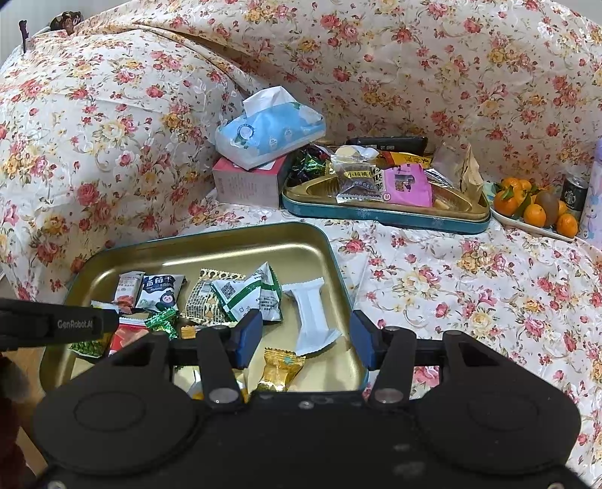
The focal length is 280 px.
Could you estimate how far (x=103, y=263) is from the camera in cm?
28.9

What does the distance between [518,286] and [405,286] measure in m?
0.15

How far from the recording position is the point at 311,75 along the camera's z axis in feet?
1.28

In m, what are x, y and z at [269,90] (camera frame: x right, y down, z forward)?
(-0.056, -0.227, 0.360)

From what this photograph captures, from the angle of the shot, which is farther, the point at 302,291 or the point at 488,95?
the point at 488,95

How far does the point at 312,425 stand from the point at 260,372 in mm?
183

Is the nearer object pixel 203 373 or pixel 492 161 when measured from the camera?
pixel 203 373

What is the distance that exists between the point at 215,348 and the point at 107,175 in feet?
0.93

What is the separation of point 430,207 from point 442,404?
0.32 meters

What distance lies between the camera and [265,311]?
24.2 centimetres

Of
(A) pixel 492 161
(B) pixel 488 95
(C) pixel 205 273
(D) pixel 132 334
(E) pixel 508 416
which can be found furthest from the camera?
(A) pixel 492 161

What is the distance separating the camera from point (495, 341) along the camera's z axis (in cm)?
21.7

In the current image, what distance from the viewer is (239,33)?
33.8cm

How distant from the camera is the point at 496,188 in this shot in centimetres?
42.2

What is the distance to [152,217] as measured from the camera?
0.33m

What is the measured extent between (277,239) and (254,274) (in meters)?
0.08

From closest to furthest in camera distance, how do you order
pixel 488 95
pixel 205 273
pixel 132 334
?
pixel 132 334 → pixel 205 273 → pixel 488 95

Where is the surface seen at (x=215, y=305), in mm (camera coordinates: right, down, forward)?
(-86, 53, 245)

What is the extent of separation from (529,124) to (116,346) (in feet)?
2.06

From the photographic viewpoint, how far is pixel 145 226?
1.076 feet

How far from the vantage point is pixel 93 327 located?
0.12 m

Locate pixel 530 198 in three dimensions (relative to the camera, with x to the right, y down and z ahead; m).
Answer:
(0.350, -0.077, 0.336)

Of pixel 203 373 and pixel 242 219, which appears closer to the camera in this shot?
pixel 203 373
